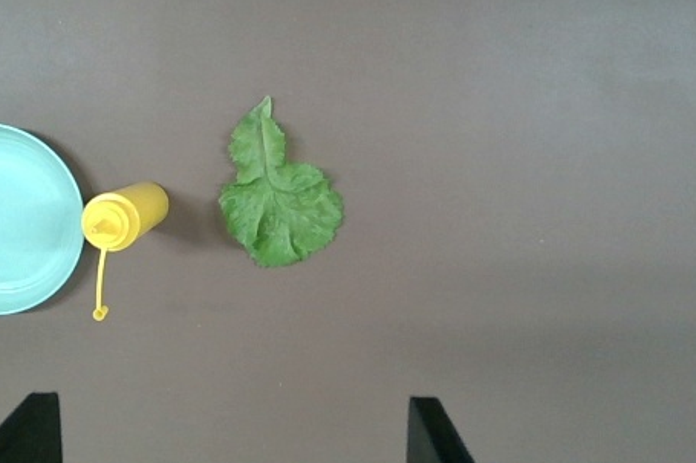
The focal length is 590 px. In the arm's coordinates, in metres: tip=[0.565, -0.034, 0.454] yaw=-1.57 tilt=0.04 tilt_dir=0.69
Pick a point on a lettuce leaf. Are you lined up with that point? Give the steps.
Lettuce leaf: at (280, 207)
Where the gripper would land: (275, 216)
Offset right in the picture ≈ 0.005 m
Offset up in the picture ≈ 0.010 m
Picture right, in the arm's axes = (cos(yaw), sin(yaw)) = (cos(-1.57), sin(-1.57)) = (0.001, -1.000)
Picture up, in the arm's axes = (-sin(yaw), cos(yaw)) = (1.000, 0.001)
Move = offset right × picture right + offset up × picture up = 0.005 × (0.001, -1.000) + 0.010 × (1.000, 0.001) = (0.010, -0.005) m
Target = tip + move = (0.565, -0.034) + (0.010, -0.005) = (0.575, -0.039) m
Distance to move = √(0.010² + (-0.005)²) = 0.011 m
Lined up (within 0.02 m)? 0.011 < 0.02, so yes
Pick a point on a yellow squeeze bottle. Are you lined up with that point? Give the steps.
Yellow squeeze bottle: at (117, 216)
Where the gripper would land: (275, 216)
Offset right in the picture ≈ -0.122 m
Offset up in the picture ≈ 0.018 m
Picture right, in the arm's axes = (cos(yaw), sin(yaw)) = (cos(-1.57), sin(-1.57)) = (0.001, -1.000)
Picture up, in the arm's axes = (-sin(yaw), cos(yaw)) = (1.000, 0.001)
Move = offset right × picture right + offset up × picture up = -0.122 × (0.001, -1.000) + 0.018 × (1.000, 0.001) = (0.018, 0.122) m
Target = tip + move = (0.565, -0.034) + (0.018, 0.122) = (0.583, 0.088) m
Distance to move = √(0.018² + 0.122²) = 0.123 m
Lined up (within 0.02 m)? 0.123 ≥ 0.02, so no
